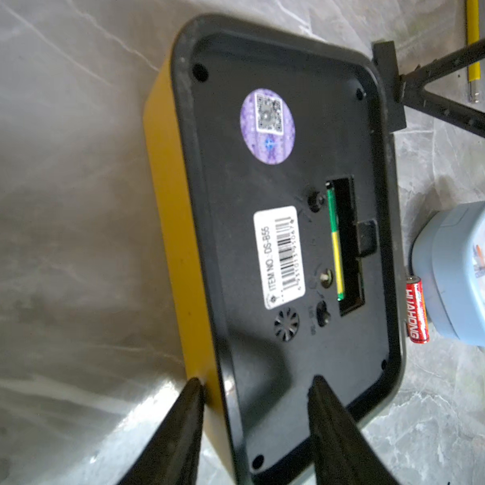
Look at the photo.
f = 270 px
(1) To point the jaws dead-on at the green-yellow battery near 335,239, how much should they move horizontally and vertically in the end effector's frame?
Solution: Right: 0.033m, up: 0.036m.
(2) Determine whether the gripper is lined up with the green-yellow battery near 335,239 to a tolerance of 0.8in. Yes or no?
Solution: no
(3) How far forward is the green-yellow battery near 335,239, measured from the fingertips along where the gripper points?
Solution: About 0.040m.
